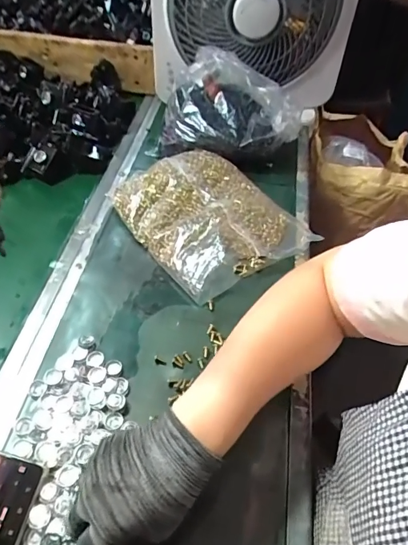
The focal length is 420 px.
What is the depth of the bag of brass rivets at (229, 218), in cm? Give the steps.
Edge pixels: (112, 198), (320, 239)
Physical size ≈ 29.6 cm
Size in the image = √((320 − 112)² + (239 − 198)²) = 212 px
Distance from the camera = focal length × physical size / size in the image = 420 × 29.6 / 212 = 58.6 cm
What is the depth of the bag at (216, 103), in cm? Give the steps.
Edge pixels: (164, 113), (300, 113)
Physical size ≈ 21.4 cm
Size in the image = 300 − 164 = 136 px
Distance from the camera = focal length × physical size / size in the image = 420 × 21.4 / 136 = 66.1 cm
